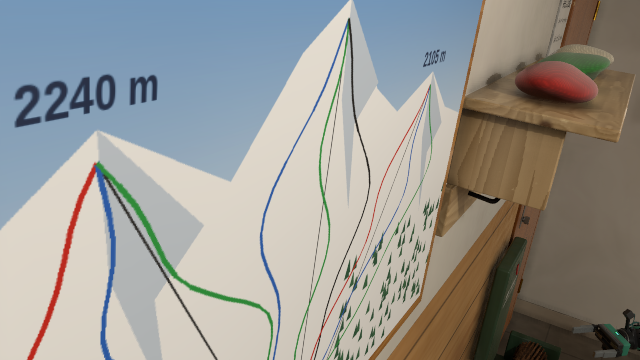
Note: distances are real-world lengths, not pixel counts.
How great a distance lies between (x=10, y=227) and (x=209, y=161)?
0.148 m

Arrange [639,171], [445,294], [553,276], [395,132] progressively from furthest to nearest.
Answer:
[553,276] > [639,171] > [445,294] > [395,132]

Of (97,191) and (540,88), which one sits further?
(540,88)

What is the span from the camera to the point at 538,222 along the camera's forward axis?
11.487ft

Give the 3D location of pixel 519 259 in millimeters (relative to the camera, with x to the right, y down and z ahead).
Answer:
(739, 295, 2238)

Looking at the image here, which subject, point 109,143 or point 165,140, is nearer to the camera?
point 109,143

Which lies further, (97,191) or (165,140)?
(165,140)

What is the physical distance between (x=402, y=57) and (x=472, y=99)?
40.8 centimetres

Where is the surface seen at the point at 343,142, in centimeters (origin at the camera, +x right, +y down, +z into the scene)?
(2.3, -3.7, 59.9)

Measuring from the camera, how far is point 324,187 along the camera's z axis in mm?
588

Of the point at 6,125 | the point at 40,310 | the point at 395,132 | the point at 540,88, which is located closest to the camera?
the point at 6,125

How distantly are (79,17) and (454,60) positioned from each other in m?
0.682

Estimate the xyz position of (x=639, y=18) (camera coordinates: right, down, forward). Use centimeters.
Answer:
(159.4, -80.6, 301.2)

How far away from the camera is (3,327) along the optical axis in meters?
0.291

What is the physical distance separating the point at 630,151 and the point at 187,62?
3.303m

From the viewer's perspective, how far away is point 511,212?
2.206 metres

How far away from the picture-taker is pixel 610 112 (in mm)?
1099

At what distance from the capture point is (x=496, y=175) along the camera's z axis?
108.5 centimetres

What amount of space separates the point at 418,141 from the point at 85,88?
59.1 centimetres

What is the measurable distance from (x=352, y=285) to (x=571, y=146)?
9.550ft

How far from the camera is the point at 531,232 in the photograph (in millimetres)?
3192

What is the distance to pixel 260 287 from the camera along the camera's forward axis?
0.524 meters

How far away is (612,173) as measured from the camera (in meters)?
3.249
